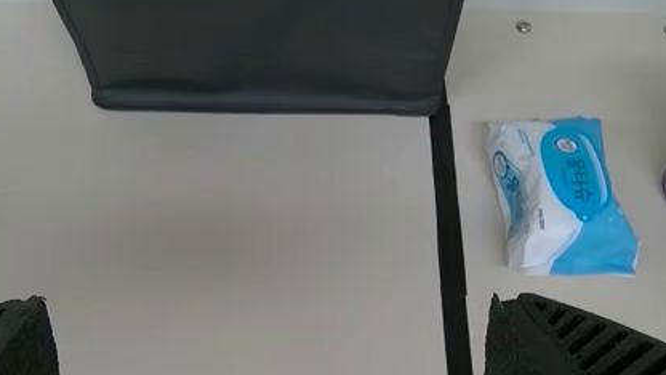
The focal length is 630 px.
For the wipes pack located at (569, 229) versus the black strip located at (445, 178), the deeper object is the black strip.
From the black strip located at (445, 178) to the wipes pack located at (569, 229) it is 0.11 m.
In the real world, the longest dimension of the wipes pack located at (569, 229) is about 0.12 m.
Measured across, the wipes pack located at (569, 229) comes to 0.08 m.
